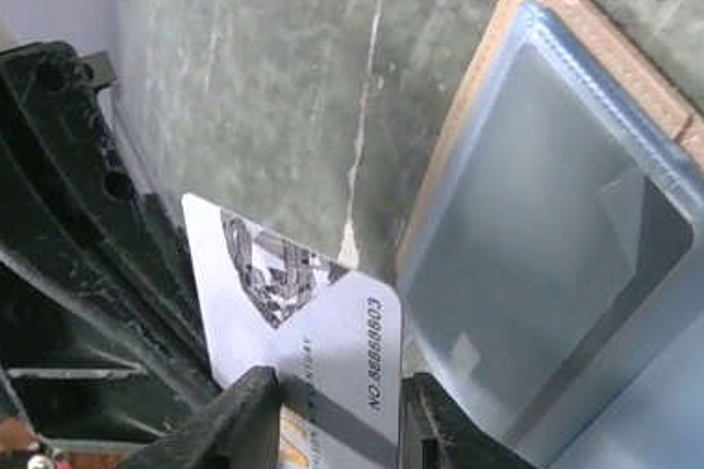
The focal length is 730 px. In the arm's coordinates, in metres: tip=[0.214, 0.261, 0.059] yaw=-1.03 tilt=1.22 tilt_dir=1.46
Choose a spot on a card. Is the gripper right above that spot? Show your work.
Card: at (286, 308)
Going straight down, the gripper lands at: (352, 375)
Gap right in the picture: about 0.003 m
Gap up in the picture: about 0.017 m
Picture right, in the arm's axes = (cos(yaw), sin(yaw)) = (cos(-1.03), sin(-1.03)) = (0.515, -0.857)
Picture up, in the arm's axes = (-sin(yaw), cos(yaw)) = (0.857, 0.515)
Move = gap right * picture right + gap up * picture up = 0.003 * (0.515, -0.857) + 0.017 * (0.857, 0.515) = (0.016, 0.006) m
Goal = tip + move = (0.214, 0.261) + (0.016, 0.006) = (0.230, 0.267) m
Length of the move = sqrt(0.016^2 + 0.006^2) = 0.017 m
Lined up (within 0.02 m)? 0.017 < 0.02, so yes
